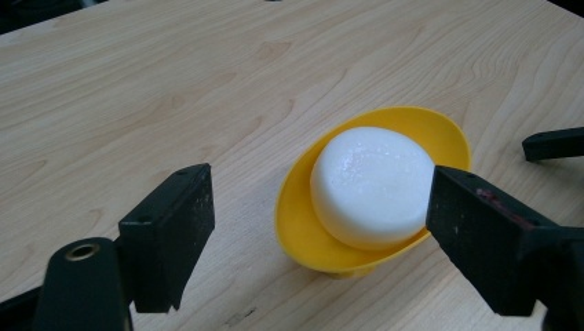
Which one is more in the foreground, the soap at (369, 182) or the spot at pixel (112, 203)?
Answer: soap at (369, 182)
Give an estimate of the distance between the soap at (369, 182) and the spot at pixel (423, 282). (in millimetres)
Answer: 86
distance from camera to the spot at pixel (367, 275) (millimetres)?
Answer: 186
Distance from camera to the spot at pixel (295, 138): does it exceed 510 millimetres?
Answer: no
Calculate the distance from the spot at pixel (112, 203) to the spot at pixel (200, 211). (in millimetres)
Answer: 154
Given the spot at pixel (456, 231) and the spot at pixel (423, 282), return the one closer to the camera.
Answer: spot at pixel (456, 231)
